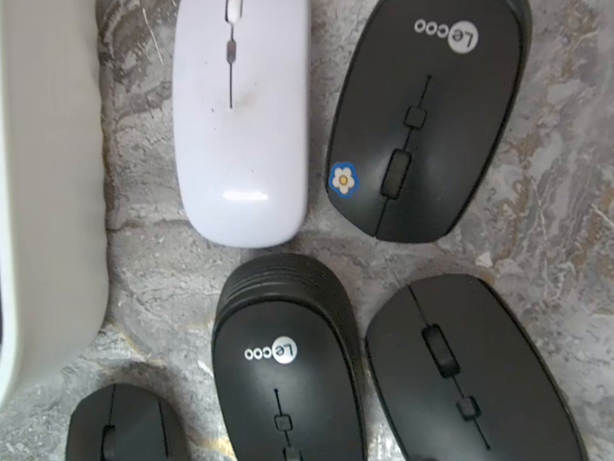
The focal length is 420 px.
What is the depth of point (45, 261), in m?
0.15
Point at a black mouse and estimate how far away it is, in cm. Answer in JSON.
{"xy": [473, 405], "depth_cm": 14.4}
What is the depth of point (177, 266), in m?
0.20
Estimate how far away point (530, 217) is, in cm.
16.3
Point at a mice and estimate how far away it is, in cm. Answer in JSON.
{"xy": [440, 54], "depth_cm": 13.9}
